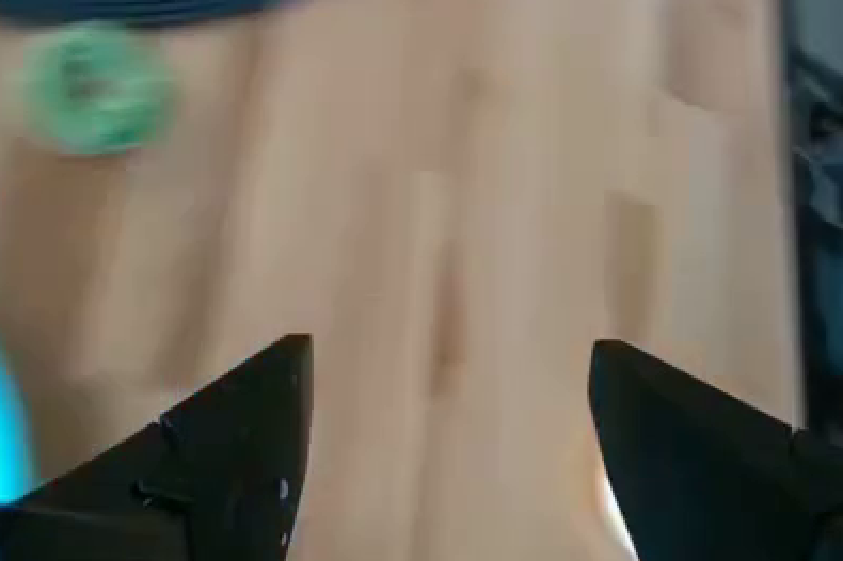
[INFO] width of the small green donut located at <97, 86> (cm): 5.0
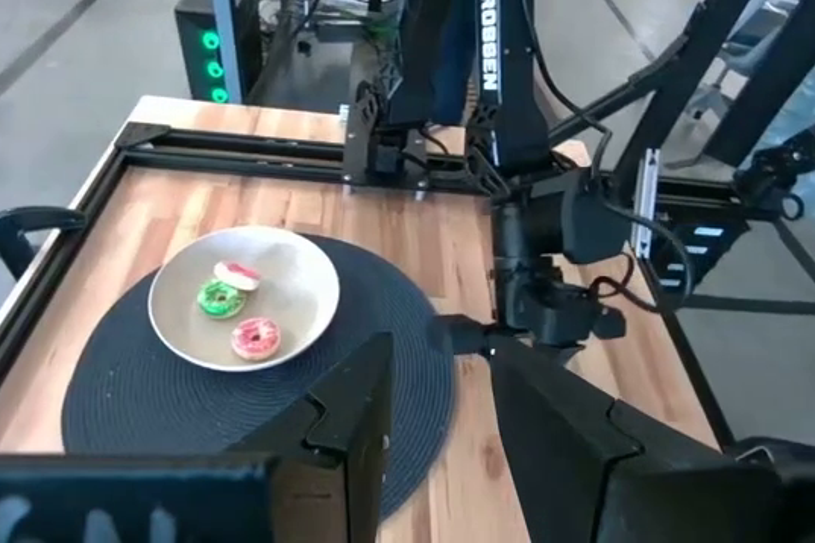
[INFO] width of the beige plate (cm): 19.6
